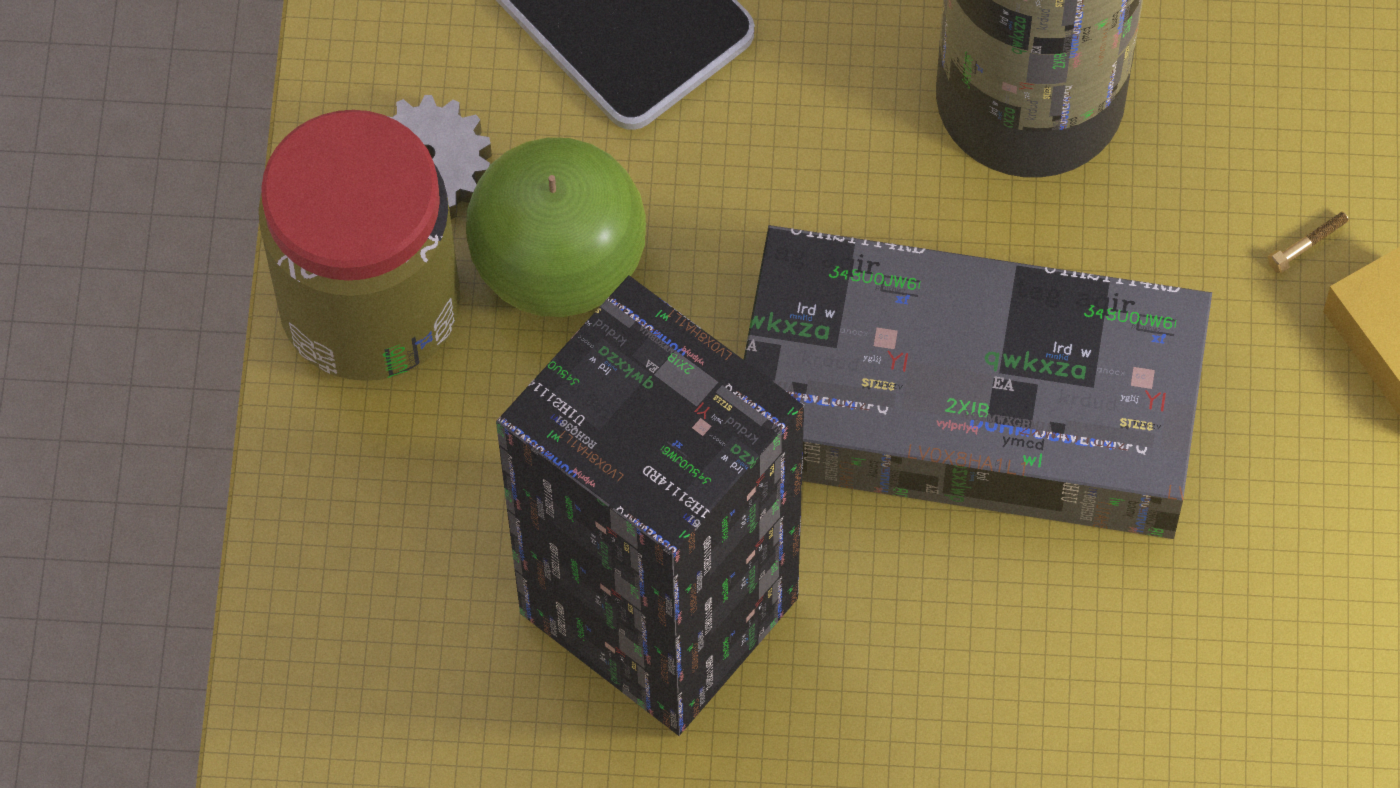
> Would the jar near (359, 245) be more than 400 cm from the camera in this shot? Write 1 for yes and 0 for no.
0
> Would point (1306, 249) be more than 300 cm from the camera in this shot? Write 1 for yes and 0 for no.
0
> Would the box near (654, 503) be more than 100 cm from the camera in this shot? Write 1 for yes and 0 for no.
1
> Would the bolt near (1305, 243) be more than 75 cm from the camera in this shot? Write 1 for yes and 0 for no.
1
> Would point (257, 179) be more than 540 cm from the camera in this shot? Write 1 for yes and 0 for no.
0
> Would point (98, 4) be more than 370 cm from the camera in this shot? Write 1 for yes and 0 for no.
0
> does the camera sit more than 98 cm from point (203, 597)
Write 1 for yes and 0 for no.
1
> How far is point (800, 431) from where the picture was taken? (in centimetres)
156 cm
